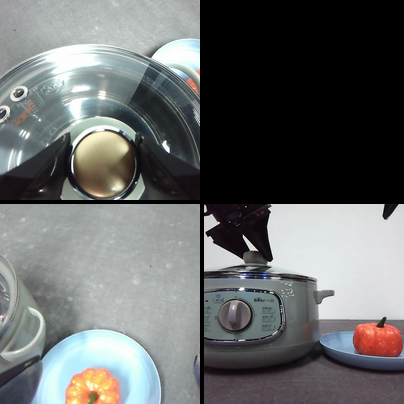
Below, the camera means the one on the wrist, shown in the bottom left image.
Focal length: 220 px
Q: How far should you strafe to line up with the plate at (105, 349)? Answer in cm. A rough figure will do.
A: About 2 cm left.
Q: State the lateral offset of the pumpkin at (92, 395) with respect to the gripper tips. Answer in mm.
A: It comes to 34 mm left.
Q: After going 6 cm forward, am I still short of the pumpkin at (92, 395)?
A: Yep
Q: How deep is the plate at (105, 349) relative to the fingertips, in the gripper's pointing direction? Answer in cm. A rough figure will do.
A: The plate at (105, 349): 23 cm.
